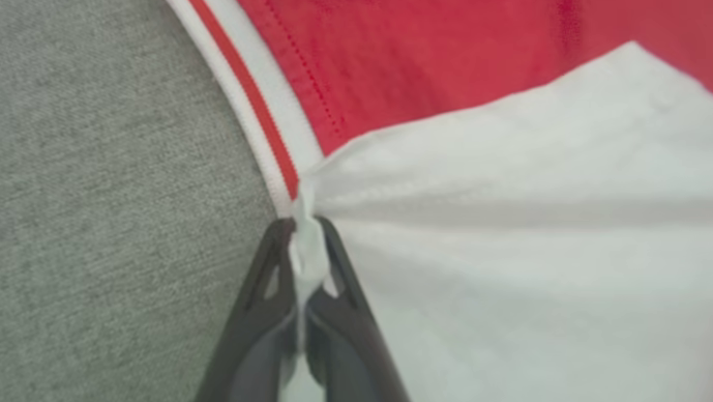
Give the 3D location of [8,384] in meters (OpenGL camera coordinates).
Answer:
(-0.073, -0.039, -0.097)

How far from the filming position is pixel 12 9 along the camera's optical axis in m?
0.115

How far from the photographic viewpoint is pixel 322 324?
8.1cm

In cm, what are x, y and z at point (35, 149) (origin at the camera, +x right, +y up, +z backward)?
(-7.5, 1.2, -10.8)

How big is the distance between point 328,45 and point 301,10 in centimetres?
1.1

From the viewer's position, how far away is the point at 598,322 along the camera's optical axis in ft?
0.406

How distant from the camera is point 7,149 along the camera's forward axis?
0.107m

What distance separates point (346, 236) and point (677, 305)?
8.0 centimetres

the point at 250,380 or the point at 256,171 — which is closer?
the point at 250,380

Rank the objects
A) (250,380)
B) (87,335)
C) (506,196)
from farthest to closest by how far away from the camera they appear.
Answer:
(506,196) > (87,335) > (250,380)

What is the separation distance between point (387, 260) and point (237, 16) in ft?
0.228

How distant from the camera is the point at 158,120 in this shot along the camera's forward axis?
115 mm

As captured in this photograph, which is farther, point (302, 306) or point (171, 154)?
point (171, 154)

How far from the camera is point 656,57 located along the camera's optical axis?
0.466 feet

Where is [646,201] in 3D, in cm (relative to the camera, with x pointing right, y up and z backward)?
(6.8, 0.0, -13.0)

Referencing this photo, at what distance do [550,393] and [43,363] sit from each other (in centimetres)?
11.1

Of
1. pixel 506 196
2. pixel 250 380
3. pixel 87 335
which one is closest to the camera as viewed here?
pixel 250 380

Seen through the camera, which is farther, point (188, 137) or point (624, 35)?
point (624, 35)

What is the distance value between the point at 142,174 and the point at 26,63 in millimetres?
41

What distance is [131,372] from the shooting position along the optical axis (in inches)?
4.04

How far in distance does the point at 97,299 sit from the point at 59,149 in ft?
0.120

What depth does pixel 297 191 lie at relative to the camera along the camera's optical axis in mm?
116

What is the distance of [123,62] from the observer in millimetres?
117
